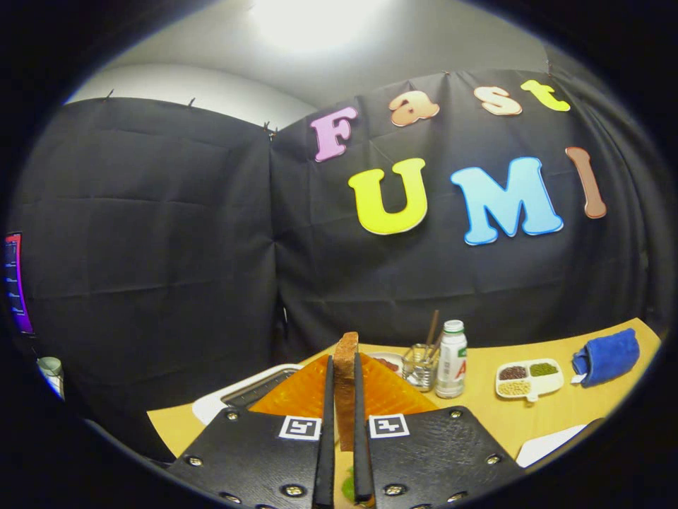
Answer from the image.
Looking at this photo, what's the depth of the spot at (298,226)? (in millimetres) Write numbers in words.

One thousand one hundred eighty-six millimetres

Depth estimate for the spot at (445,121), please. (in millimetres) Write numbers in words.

Seven hundred forty-one millimetres

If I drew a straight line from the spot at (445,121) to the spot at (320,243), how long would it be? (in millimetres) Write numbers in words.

Eight hundred fifty-eight millimetres

